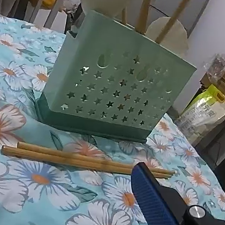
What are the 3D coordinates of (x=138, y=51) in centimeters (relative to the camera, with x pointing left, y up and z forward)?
(-3.1, 6.7, 25.0)

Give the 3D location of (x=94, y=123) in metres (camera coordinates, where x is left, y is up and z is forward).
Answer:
(0.023, -0.014, 0.293)

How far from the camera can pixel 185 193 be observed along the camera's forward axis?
305mm

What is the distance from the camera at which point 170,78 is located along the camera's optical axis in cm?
30.1

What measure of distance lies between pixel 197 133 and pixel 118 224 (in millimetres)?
1468

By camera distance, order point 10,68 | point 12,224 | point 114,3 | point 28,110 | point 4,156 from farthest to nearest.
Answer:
point 10,68, point 28,110, point 114,3, point 4,156, point 12,224

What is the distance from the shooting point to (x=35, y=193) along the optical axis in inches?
6.73

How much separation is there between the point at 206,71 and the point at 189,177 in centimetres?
156.5

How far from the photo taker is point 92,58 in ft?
0.761

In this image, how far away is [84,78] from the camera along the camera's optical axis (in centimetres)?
24.3

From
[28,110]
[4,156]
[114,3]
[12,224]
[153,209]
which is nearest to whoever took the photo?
[153,209]

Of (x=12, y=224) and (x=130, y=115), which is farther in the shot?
(x=130, y=115)

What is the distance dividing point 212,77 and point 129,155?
1.600 meters

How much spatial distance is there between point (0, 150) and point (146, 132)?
23.2 centimetres

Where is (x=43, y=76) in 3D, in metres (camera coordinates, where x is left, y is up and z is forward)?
(0.104, 0.056, 0.336)

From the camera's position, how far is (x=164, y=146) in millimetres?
380

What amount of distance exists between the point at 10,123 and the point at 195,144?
1.569m

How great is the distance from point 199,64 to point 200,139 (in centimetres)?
100.2

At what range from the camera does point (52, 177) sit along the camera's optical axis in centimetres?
19.8

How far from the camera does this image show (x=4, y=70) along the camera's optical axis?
0.893 ft

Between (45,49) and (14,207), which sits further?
(45,49)

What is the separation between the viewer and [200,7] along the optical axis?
211.7 centimetres
